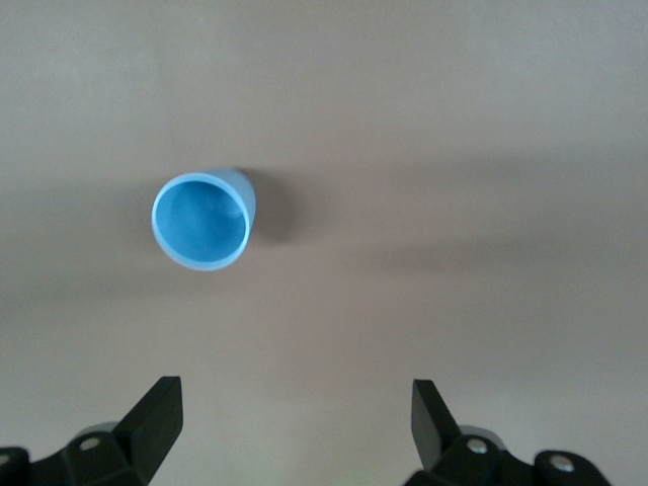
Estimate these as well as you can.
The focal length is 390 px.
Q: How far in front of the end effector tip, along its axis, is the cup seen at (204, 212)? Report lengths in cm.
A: 25.1 centimeters
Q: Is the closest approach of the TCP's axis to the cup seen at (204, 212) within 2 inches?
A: Nope
